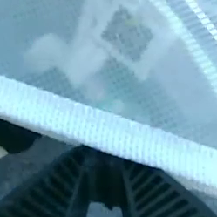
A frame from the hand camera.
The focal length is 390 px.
depth at the spot at [109, 185] - 11.9 centimeters
depth at the spot at [0, 187] - 16.5 centimeters
depth at the spot at [181, 187] - 10.3 centimeters
depth at the spot at [83, 175] - 11.1 centimeters
depth at the spot at [32, 195] - 10.1 centimeters
depth at the spot at [99, 161] - 11.6 centimeters
